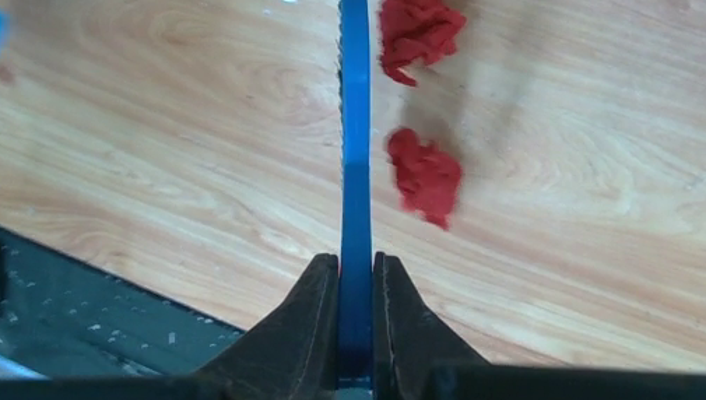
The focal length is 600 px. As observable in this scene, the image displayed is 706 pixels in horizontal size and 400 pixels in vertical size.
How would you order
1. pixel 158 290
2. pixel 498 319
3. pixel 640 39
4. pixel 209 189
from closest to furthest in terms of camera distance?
pixel 640 39 < pixel 498 319 < pixel 209 189 < pixel 158 290

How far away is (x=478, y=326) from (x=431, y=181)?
0.324 feet

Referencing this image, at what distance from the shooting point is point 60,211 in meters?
0.399

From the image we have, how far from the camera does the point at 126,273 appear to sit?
40.4 cm

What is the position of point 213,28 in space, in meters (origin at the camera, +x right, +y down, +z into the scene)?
(-0.074, -0.090, 0.315)

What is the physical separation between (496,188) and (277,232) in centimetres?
13.0

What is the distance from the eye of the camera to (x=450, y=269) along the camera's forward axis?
33.1 centimetres

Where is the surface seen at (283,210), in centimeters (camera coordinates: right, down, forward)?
(-4.0, 0.6, 34.8)

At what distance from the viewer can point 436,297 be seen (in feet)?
1.119

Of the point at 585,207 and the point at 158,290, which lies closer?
the point at 585,207

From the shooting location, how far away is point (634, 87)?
268 millimetres

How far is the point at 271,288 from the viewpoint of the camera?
37.3 centimetres

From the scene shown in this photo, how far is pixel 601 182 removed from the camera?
28.9 centimetres

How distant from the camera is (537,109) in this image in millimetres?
284

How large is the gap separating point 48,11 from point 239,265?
184 millimetres

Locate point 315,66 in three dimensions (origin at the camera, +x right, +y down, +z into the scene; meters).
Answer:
(-0.019, -0.069, 0.308)

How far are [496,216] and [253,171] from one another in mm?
137

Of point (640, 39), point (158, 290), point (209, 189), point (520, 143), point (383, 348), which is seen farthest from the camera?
point (158, 290)

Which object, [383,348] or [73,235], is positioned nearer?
[383,348]

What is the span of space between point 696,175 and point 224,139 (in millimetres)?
242

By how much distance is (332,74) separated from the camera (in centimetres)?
30.7

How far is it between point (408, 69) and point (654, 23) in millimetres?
110

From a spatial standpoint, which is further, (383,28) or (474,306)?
(474,306)
